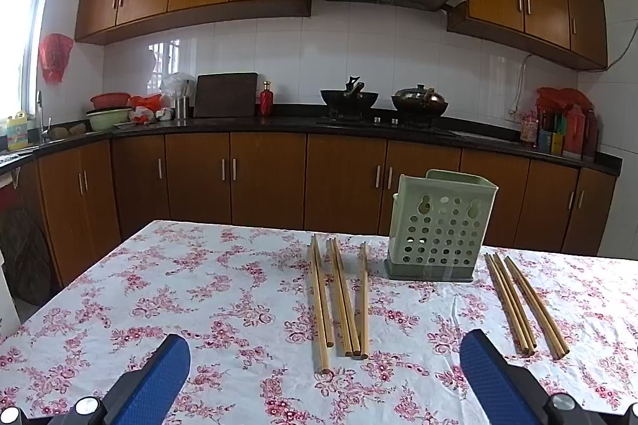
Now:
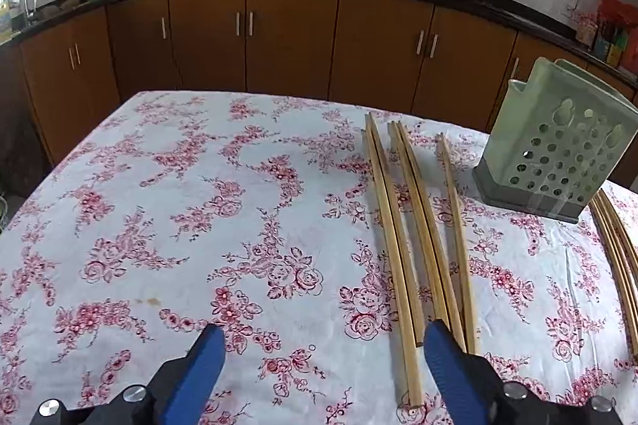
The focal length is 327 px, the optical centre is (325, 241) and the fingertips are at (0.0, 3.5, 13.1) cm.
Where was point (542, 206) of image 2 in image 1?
[434, 274]
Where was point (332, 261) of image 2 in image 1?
[281, 310]
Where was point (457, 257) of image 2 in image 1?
[360, 307]
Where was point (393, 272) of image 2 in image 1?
[316, 314]
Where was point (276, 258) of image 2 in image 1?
[249, 309]
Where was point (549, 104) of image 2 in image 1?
[413, 202]
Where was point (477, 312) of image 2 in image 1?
[371, 332]
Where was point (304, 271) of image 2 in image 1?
[264, 314]
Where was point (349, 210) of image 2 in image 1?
[294, 287]
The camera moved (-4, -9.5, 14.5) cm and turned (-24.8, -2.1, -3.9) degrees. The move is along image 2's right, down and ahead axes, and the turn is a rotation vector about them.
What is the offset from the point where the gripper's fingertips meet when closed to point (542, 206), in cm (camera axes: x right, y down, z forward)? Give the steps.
Match in image 1: (434, 274)
Lens distortion: too large to triangulate
Depth ≈ 26.6 cm
Right of the camera ≈ 21.1 cm
Down from the camera ≈ -3.5 cm
From the fingertips = (right, down, depth) - fingertips = (21.1, -3.5, 26.6) - (0.0, 3.5, 13.1) = (21.1, -7.0, 13.5) cm
Between the fingers? no
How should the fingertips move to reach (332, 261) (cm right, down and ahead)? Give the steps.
Match in image 1: (281, 310)
Lens distortion: small
With the camera's turn undone = (281, 310) rotated by (24.8, 2.1, 3.9) degrees = (293, 164)
Shift in y = 164 - 261 = -97 px
Pixels from centre = 164 - 241 = -77 px
Depth = (focal length * move down - pixels from centre * move ahead) / shift = (327 * (-9.5) - (-77) * 14.5) / (-97) = (-3106.5 - (-1116.5)) / (-97) = -1990 / (-97) = 20.5 cm
Right of the camera = (x - centre x) * depth / focal length = (332 - 325) * 20.5 / 327 = 0.4 cm
Down from the camera = (y - centre y) * depth / focal length = (261 - 241) * 20.5 / 327 = 1.3 cm
From the fingertips = (right, down, depth) - fingertips = (0.4, 1.3, 20.5) - (0.0, 3.5, 13.1) = (0.4, -2.2, 7.4) cm
Between the fingers? no
